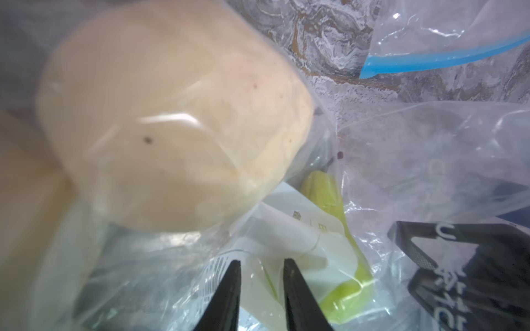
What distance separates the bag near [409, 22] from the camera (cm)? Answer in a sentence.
I'd estimate 15.8 centimetres.
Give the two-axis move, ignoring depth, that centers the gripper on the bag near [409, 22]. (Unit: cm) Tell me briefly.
About 12.4 centimetres to the right and 11.6 centimetres up.
